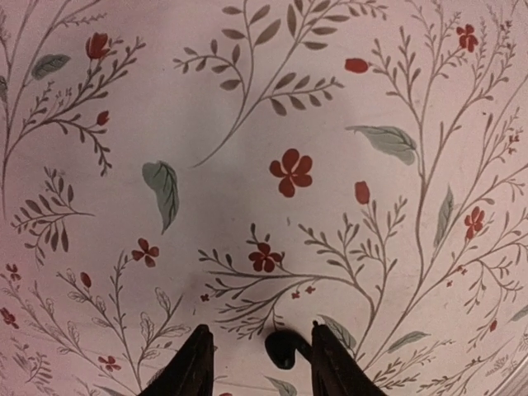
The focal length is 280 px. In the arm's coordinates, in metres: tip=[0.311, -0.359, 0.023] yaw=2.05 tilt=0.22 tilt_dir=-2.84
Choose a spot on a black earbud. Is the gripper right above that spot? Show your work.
Black earbud: pixel (281, 342)
Going straight down, the gripper lands at: (260, 302)
Offset right in the image: about 0.010 m
Offset up in the image: about -0.024 m
Image right, in the arm's axes = (cos(yaw), sin(yaw)) = (cos(2.05), sin(2.05)) = (-0.461, 0.887)
Image up, in the arm's axes = (-sin(yaw), cos(yaw)) = (-0.887, -0.461)
Move = offset right * image right + offset up * image up = 0.010 * (-0.461, 0.887) + (-0.024) * (-0.887, -0.461) = (0.017, 0.020) m
Target = tip + move = (0.311, -0.359) + (0.017, 0.020) = (0.328, -0.339) m
Length of the move = sqrt(0.017^2 + 0.020^2) = 0.026 m
Lined up (within 0.02 m)? 0.026 >= 0.02, so no
